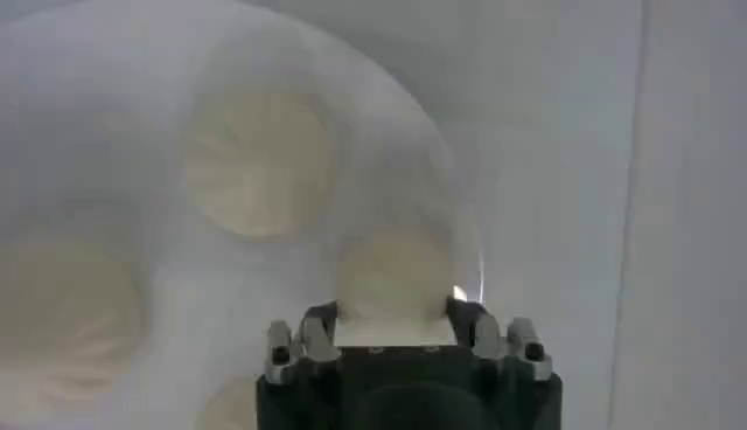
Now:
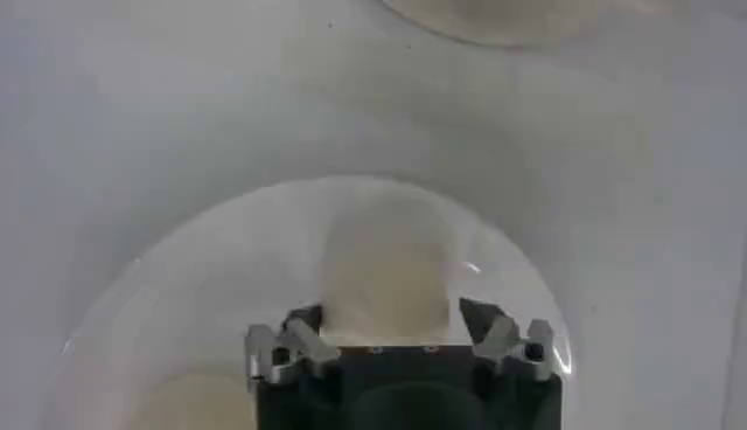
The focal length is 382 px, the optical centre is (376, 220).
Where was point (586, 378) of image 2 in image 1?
[493, 238]
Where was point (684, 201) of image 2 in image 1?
[578, 58]
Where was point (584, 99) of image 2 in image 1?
out of view
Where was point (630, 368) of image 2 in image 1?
[536, 228]
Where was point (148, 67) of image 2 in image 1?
out of view
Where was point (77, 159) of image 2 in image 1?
out of view
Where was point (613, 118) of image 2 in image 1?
out of view
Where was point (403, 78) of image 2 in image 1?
out of view
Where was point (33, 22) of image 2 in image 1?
out of view
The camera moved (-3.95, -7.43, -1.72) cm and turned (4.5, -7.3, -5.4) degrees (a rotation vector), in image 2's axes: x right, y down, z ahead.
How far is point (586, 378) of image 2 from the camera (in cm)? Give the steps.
Match in image 1: (493, 238)
Lens distortion: small
Corrected for the turn = (493, 238) rotated by (-4.5, 7.3, 5.4) degrees = (546, 284)
Parallax in y = 284 - 378 = -94 px
Pixels from centre = 284 - 220 = 64 px
Depth = (focal length · move down - pixels from centre · move ahead) / parallax = (382 · (-7.43) - 64 · (-1.72)) / (-94) = (-2838.26 - (-110.08)) / (-94) = -2728.18 / (-94) = 29.0 cm
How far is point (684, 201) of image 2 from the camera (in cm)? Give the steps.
Match in image 1: (578, 58)
Lens distortion: small
Corrected for the turn = (578, 58) rotated by (-4.5, 7.3, 5.4) degrees = (652, 104)
Parallax in y = 104 - 201 = -97 px
Pixels from centre = 104 - 220 = -116 px
Depth = (focal length · move down - pixels from centre · move ahead) / parallax = (382 · (-7.43) - (-116) · (-1.72)) / (-97) = (-2838.26 - 199.52) / (-97) = -3037.78 / (-97) = 31.3 cm
